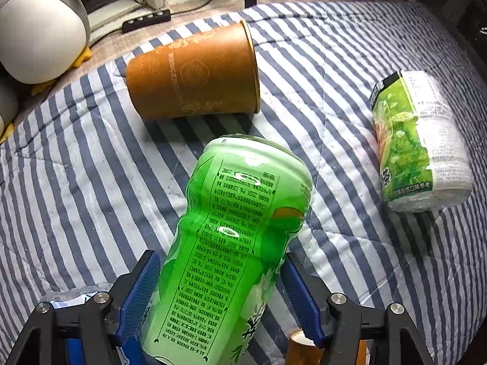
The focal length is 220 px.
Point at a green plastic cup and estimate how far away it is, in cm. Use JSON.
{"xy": [230, 258], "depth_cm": 9.7}
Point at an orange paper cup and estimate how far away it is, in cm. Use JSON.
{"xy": [194, 74], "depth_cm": 11.7}
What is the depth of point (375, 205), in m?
0.159
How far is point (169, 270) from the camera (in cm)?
10.3
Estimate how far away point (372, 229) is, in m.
0.156
